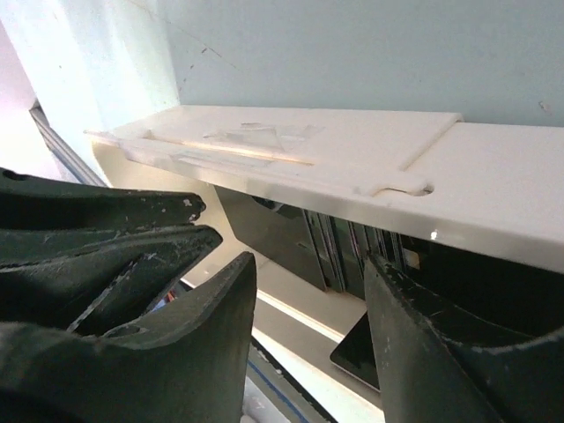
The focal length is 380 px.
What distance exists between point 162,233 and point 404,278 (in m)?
0.105

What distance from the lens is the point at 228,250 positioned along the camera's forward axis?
0.238 metres

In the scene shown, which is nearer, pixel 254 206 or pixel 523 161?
pixel 523 161

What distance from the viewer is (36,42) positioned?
0.404m

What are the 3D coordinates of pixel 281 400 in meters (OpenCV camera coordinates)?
(0.000, 0.236, 0.471)

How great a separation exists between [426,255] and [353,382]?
0.054m

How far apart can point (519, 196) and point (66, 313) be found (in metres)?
0.168

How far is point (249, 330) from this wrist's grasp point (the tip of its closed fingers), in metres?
0.038

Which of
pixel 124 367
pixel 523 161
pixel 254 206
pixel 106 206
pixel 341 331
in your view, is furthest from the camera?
pixel 254 206

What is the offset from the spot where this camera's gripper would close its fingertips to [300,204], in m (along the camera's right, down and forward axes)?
(-0.006, -0.020, -0.051)

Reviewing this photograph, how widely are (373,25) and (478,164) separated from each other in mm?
65

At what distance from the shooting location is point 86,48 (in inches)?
12.45

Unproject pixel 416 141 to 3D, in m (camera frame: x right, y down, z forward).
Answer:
(0.038, -0.020, 0.105)

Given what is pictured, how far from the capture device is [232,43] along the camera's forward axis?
0.595 feet

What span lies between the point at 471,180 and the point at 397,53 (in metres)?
0.062

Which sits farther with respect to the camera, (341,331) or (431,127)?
(341,331)

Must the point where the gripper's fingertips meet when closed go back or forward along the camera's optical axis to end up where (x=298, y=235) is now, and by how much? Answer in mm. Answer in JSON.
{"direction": "forward", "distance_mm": 28}

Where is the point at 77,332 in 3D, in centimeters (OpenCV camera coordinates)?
(-8.6, 5.1, 16.6)

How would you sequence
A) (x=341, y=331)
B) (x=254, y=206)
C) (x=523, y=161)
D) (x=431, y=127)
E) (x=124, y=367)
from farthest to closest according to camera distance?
(x=254, y=206) > (x=341, y=331) > (x=431, y=127) > (x=523, y=161) > (x=124, y=367)

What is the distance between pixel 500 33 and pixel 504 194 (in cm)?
5.3

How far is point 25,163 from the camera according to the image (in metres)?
0.675

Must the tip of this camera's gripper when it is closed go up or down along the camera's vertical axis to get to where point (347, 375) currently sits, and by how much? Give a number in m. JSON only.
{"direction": "down", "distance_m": 0.044}

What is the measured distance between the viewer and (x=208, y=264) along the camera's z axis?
0.235 meters

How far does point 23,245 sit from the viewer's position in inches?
5.51

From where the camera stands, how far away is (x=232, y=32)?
177 mm

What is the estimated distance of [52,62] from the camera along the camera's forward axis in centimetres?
40.2

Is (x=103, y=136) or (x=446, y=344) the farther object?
(x=103, y=136)
